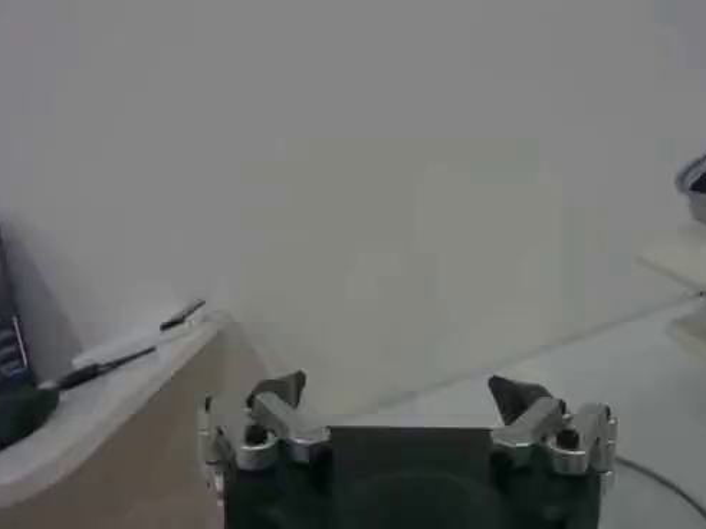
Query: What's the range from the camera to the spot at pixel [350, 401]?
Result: 666 mm
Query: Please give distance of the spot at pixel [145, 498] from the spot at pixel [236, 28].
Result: 670 mm
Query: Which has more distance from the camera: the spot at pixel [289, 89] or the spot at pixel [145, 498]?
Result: The spot at pixel [145, 498]
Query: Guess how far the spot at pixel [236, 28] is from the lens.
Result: 573 mm
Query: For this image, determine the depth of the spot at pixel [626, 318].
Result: 601 mm
